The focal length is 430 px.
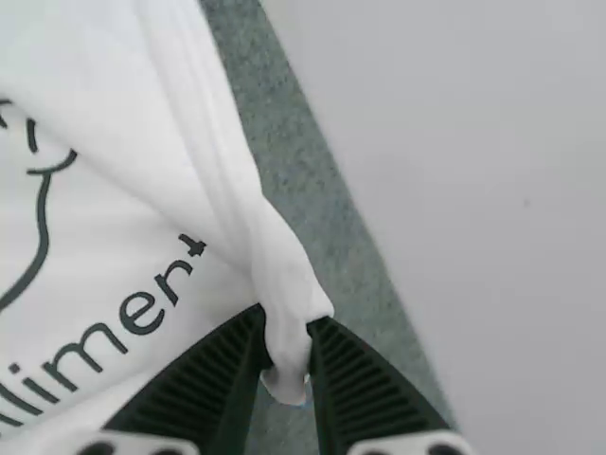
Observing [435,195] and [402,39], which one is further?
[435,195]

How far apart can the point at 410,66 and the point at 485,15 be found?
0.177 ft

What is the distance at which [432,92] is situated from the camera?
29.9 centimetres

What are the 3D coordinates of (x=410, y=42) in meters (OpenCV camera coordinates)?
(0.066, -0.126, 0.290)

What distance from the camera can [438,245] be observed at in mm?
359

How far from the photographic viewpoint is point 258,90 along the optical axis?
301 mm

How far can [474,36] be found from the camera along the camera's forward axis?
27.9 centimetres

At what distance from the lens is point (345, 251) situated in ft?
1.17

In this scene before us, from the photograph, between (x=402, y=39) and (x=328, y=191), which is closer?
(x=402, y=39)

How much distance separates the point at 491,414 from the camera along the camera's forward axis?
0.38 metres

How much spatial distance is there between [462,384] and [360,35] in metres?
0.31

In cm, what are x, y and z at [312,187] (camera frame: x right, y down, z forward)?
(0.0, -3.2, 33.3)

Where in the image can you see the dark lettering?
(123, 313)

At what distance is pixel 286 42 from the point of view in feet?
1.08

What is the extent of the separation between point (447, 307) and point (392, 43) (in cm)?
22.2

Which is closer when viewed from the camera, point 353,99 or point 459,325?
point 353,99

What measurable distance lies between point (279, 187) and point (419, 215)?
124mm

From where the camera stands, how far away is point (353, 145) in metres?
0.34
